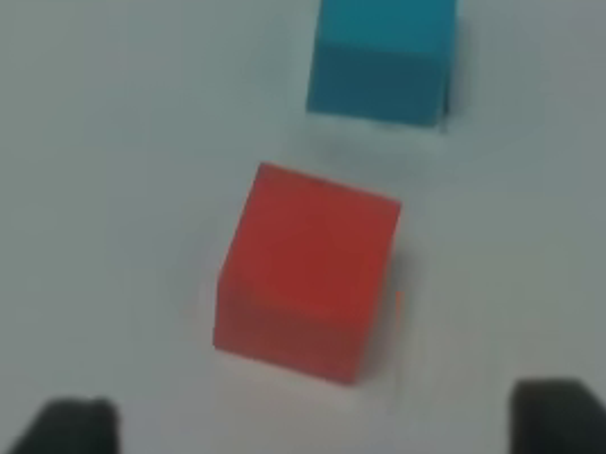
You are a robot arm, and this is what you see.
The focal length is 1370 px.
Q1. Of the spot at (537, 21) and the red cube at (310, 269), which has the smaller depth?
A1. The red cube at (310, 269) is closer.

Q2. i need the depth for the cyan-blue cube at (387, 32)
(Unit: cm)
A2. The cyan-blue cube at (387, 32) sits about 40.0 cm away.

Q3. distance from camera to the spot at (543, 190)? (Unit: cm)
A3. 42.4 cm from the camera.

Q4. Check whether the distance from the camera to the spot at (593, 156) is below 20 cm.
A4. No

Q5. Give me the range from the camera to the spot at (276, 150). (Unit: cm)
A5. Approximately 42.1 cm.

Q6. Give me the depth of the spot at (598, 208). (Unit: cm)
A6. Maybe 42.2 cm.

